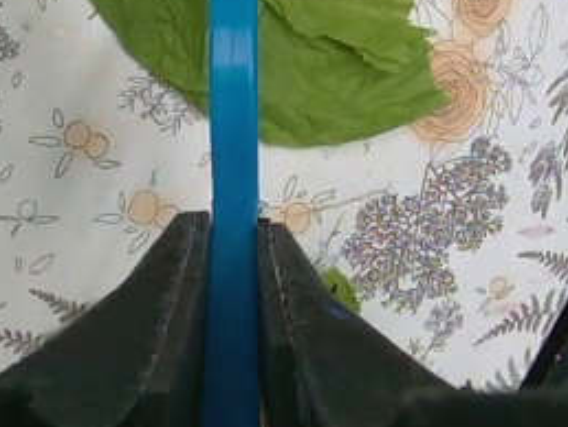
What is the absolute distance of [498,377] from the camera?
1.301 feet

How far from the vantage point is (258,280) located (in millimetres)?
120

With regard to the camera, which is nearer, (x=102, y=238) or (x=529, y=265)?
(x=102, y=238)

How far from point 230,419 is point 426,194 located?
251 mm

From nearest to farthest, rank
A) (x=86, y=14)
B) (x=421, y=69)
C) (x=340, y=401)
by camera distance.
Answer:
(x=340, y=401), (x=86, y=14), (x=421, y=69)

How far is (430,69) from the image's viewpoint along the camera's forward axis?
33.6 cm

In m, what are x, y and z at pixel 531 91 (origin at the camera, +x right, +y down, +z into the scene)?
(0.103, -0.051, 0.362)

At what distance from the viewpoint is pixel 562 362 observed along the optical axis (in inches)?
16.18

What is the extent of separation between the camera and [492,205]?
1.215ft

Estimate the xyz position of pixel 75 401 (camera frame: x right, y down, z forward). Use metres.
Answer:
(-0.018, 0.016, 0.074)

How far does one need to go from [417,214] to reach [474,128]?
0.042 m

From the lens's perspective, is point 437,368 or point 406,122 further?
point 437,368

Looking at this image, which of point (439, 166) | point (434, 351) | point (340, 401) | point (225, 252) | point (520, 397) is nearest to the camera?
point (520, 397)

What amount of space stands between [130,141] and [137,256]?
43mm

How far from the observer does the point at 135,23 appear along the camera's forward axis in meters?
0.286

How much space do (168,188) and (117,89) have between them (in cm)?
4.1

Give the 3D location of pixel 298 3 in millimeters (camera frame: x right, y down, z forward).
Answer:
(5, -74, 302)

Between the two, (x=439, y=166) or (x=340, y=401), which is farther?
(x=439, y=166)

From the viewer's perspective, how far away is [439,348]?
14.99 inches

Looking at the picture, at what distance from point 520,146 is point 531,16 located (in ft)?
0.178

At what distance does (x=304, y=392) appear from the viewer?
7.8 cm

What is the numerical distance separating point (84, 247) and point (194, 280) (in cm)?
20.8

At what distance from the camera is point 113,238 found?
31.5cm
